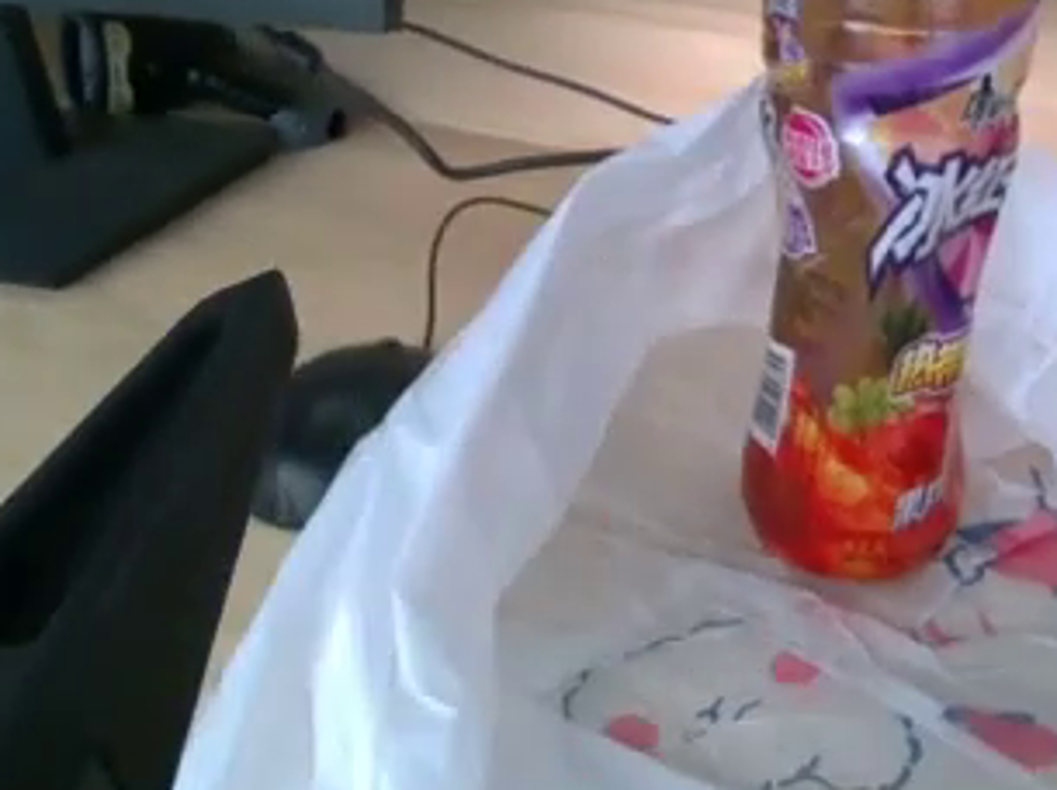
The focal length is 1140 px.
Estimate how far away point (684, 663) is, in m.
0.308
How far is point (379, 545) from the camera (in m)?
0.250
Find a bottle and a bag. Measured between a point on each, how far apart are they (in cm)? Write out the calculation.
Bottle: at (892, 213), depth ≈ 27.3 cm
Bag: at (875, 663), depth ≈ 30.6 cm
Gap across the image ≈ 11.8 cm
Depth gap = 30.6 - 27.3 = 3.3 cm
Straight-line distance = √(gap across the image² + depth gap²) = √(11.8² + 3.3²) = 12.3 cm
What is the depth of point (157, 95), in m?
0.688
